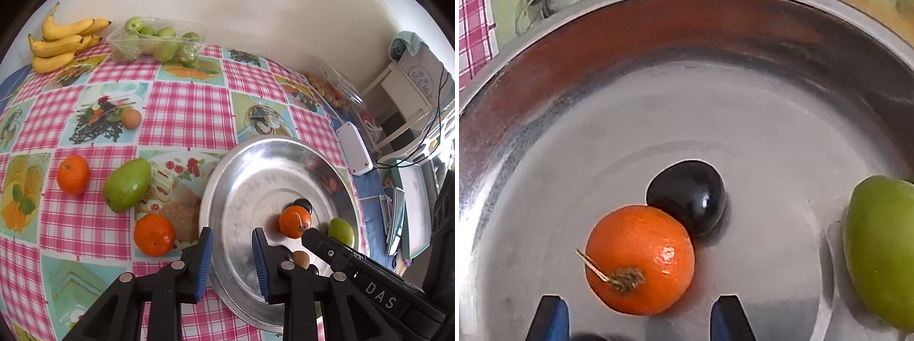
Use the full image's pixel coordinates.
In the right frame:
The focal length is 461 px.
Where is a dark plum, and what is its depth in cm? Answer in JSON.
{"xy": [686, 197], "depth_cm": 15.7}
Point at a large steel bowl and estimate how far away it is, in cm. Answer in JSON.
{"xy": [788, 36], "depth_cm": 16.6}
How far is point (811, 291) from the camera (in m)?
0.155
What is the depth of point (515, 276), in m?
0.192
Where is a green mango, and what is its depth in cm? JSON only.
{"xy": [904, 252], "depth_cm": 11.8}
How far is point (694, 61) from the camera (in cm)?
19.0
